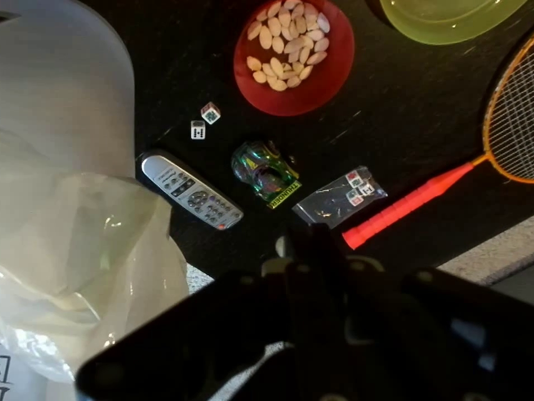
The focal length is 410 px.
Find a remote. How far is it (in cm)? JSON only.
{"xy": [193, 191], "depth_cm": 53.3}
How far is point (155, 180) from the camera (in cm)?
50.7
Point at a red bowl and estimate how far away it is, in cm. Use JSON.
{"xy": [294, 105], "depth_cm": 44.8}
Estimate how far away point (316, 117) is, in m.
0.499
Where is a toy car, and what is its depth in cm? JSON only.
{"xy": [263, 169], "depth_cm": 49.3}
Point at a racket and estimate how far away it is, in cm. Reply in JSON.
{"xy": [405, 206], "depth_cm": 59.4}
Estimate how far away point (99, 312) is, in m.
0.159
